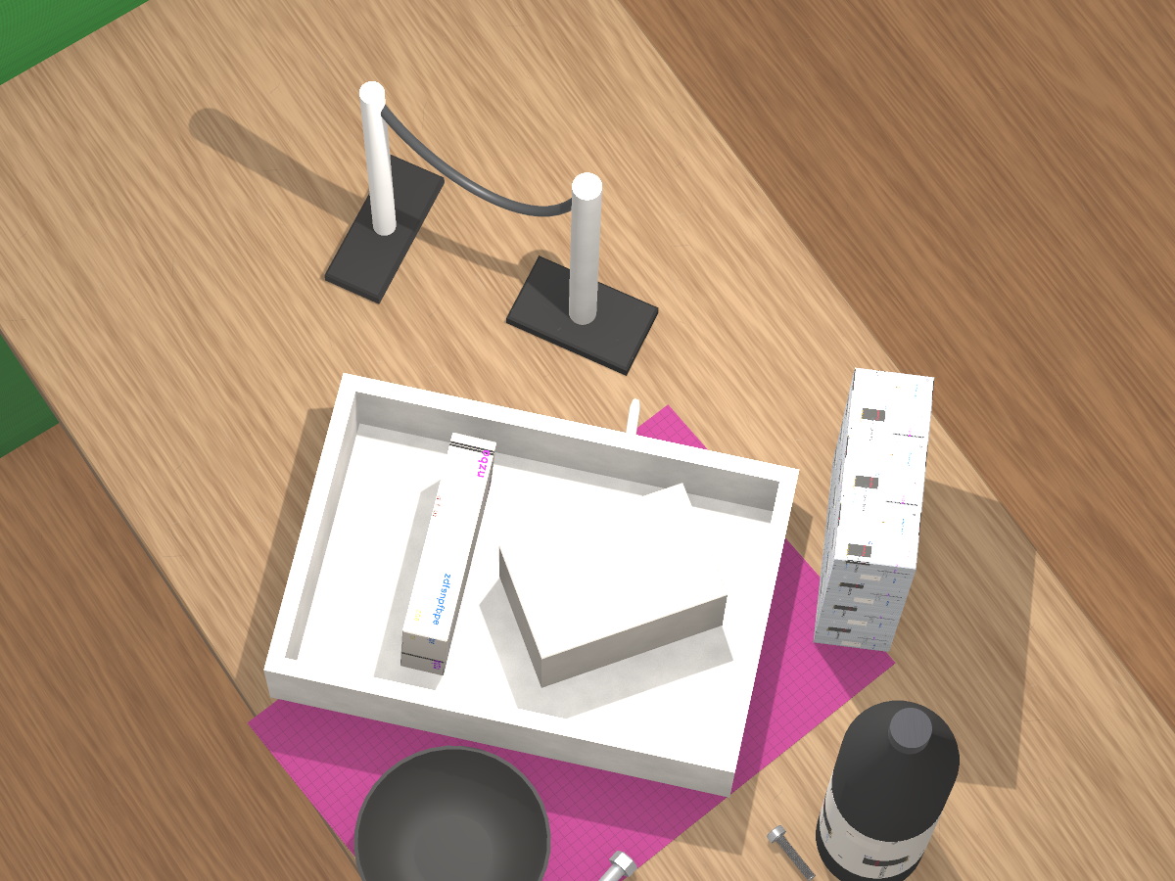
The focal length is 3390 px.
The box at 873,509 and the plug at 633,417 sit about 0.31 m from each other.
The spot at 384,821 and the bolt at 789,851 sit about 0.32 m from each other.
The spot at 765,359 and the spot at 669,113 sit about 0.24 m from each other.
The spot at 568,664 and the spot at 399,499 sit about 0.21 m from each other.
